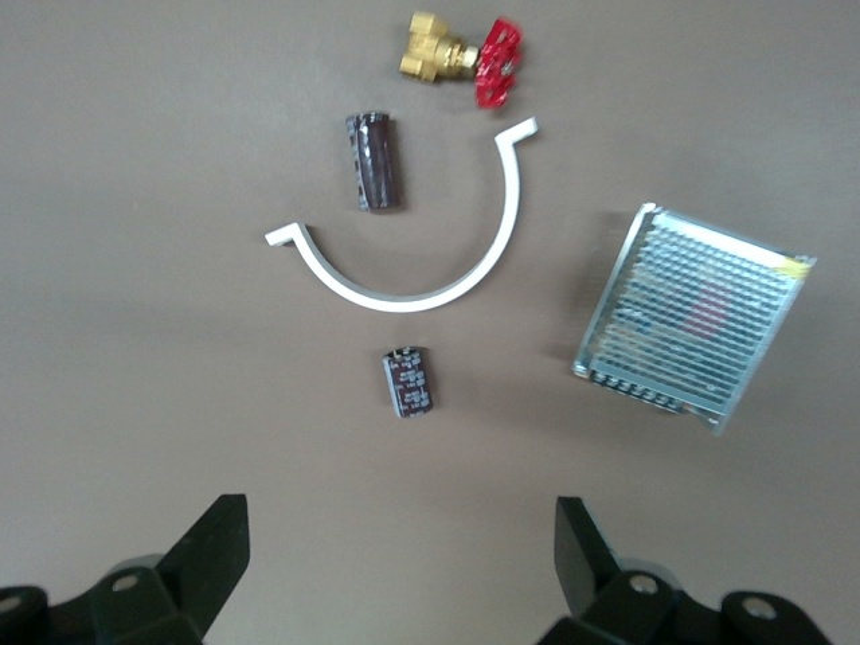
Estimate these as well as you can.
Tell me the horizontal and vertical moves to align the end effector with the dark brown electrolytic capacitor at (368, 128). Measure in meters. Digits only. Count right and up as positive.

(-0.033, 0.176)

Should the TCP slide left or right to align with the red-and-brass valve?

right

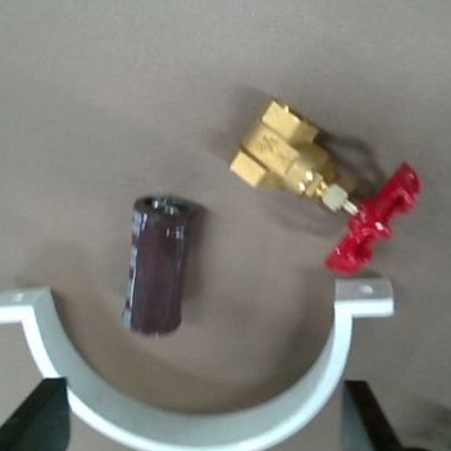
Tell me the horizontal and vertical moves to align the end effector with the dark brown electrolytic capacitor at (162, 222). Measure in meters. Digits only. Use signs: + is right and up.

(-0.022, 0.057)

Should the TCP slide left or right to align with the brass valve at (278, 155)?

right

